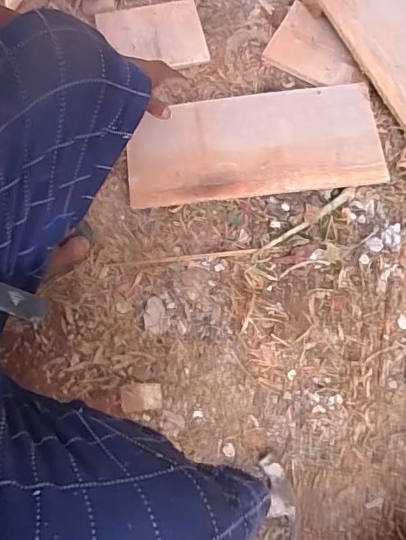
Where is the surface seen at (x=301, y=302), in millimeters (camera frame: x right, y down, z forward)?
(147, 48, 729)

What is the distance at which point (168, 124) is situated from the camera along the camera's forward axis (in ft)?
2.512

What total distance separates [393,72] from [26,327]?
28.57 inches

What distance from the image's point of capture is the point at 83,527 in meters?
0.269

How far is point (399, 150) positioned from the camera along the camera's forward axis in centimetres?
79.4

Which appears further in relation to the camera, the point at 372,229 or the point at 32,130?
the point at 372,229

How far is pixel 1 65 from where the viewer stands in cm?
35.7

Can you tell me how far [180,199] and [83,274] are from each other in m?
0.192

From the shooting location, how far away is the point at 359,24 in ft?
2.613

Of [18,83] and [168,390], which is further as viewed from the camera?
[168,390]

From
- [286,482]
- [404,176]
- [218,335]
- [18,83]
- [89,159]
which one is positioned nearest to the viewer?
[18,83]

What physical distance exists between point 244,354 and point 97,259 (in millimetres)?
270

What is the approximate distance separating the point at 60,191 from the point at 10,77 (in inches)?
3.97

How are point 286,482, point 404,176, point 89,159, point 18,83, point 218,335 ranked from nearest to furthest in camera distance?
point 18,83, point 89,159, point 286,482, point 218,335, point 404,176

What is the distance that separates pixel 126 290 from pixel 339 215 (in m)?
0.354

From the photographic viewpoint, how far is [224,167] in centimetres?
74.9

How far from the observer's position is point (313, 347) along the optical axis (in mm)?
709

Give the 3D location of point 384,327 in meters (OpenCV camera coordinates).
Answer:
(0.265, 0.082, 0.716)

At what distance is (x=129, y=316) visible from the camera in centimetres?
71.6

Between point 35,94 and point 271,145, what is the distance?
1.545ft

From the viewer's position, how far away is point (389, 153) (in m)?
0.795

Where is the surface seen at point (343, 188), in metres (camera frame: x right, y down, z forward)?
(0.220, -0.131, 0.757)

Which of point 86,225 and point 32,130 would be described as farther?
point 86,225
